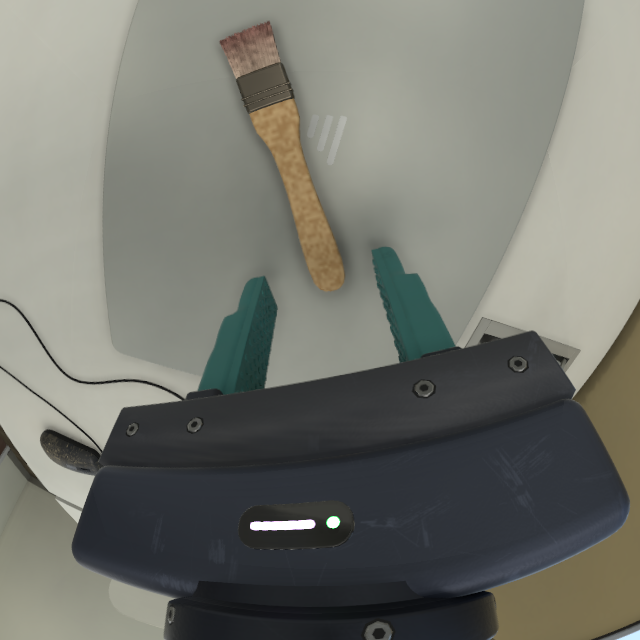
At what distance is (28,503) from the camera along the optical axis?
2.03 meters

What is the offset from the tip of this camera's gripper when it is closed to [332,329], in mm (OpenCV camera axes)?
(7, 25, 44)

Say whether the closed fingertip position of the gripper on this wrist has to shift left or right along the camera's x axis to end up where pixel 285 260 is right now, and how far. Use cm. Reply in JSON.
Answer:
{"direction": "left", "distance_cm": 2.0}

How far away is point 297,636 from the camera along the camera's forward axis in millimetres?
23

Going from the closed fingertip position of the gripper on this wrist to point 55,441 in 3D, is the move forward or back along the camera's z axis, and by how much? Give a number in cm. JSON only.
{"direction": "forward", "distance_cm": 15.1}

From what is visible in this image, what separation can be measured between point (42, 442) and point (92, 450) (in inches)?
3.37

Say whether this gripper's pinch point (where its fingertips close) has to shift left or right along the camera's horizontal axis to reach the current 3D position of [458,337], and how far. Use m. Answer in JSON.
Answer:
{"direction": "right", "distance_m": 0.092}

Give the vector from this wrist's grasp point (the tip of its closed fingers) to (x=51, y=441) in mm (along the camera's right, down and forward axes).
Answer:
(-367, 185, 148)

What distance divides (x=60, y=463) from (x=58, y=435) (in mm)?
42

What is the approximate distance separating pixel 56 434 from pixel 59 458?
0.111 feet

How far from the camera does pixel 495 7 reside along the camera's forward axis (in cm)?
8.8

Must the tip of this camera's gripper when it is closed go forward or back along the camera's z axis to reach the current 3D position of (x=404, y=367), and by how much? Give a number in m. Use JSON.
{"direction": "back", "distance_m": 0.087}

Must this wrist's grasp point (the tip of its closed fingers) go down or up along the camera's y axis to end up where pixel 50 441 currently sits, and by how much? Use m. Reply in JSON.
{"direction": "down", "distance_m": 0.185}

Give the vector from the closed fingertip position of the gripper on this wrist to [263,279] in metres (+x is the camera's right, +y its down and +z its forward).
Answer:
(-0.027, 0.000, -0.006)

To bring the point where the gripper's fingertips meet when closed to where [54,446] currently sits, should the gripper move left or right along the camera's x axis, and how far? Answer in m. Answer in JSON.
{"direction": "left", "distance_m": 0.360}

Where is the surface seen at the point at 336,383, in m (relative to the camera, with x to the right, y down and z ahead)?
(0.003, 0.013, 0.066)

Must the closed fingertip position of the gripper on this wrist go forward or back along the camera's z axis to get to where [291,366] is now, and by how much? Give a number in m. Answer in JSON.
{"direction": "forward", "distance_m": 0.061}

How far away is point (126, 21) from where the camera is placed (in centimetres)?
10.3

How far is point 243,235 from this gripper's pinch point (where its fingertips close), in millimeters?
51

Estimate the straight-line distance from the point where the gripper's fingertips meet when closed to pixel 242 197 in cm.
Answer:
6.0
